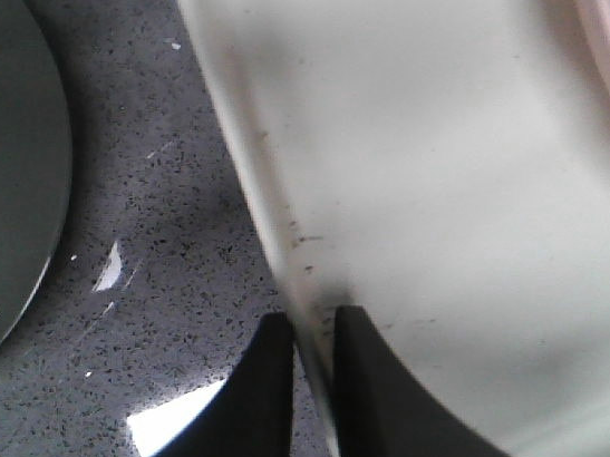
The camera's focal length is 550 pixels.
Along the camera's viewing axis, point [603, 258] is 13.9 centimeters out.
The camera sees point [406, 260] at a depth of 13.3 centimeters.
Relative to the camera, point [355, 351] sits at a depth of 9.7 centimeters.
Between point [486, 443] and point [586, 265], the nearer to the camera turns out to be point [486, 443].
Between point [486, 443] and point [355, 351], the distance is 2.9 centimeters.
